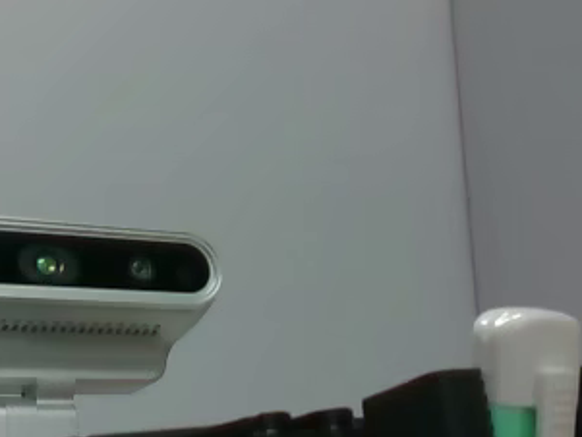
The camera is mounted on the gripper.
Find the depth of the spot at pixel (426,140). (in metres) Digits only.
0.869
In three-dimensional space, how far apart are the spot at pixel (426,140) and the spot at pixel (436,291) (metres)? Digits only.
0.110
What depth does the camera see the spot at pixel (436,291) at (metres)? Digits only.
0.865
